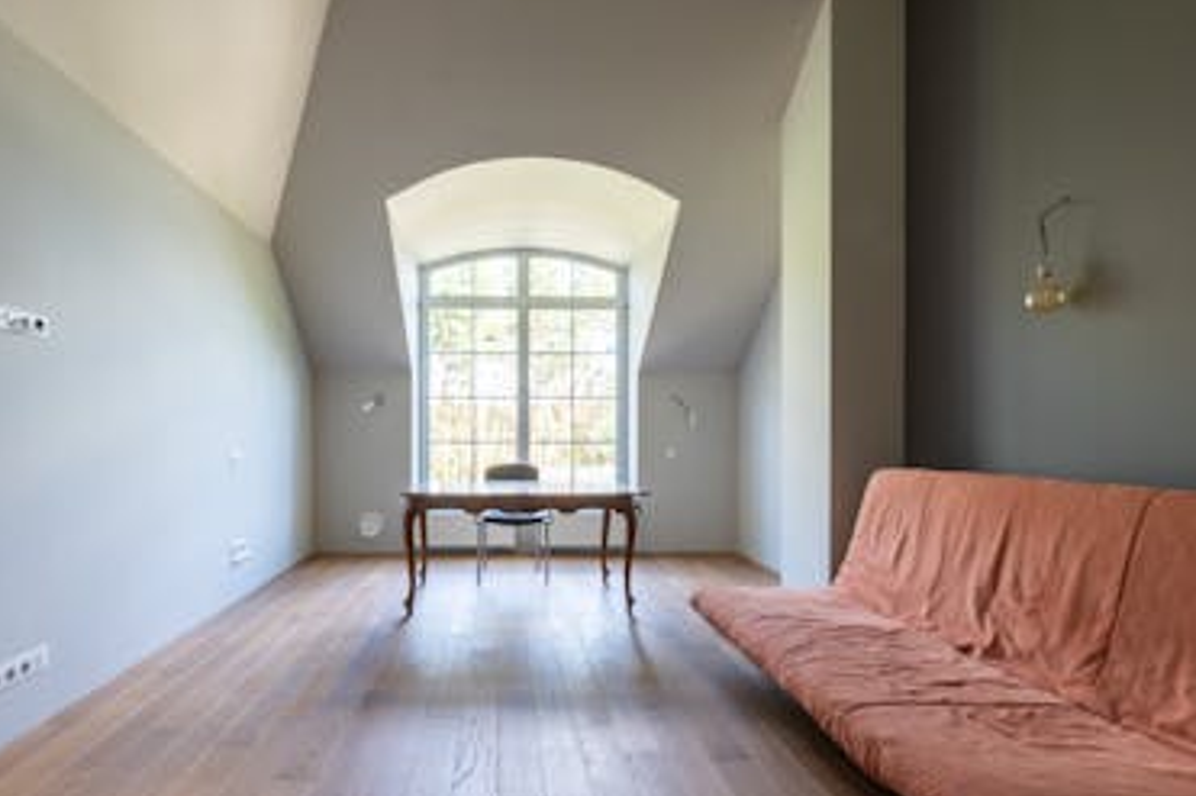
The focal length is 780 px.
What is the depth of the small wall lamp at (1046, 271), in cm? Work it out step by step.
Edge pixels: (1059, 196), (1048, 311)
Real span ≈ 38.0 cm
Span in the image = sqrt((1059 - 1048)^2 + (311 - 196)^2) = 116 px
Distance = focal length * real span / span in the image = 780 * 38.0 / 116 = 255.5 cm
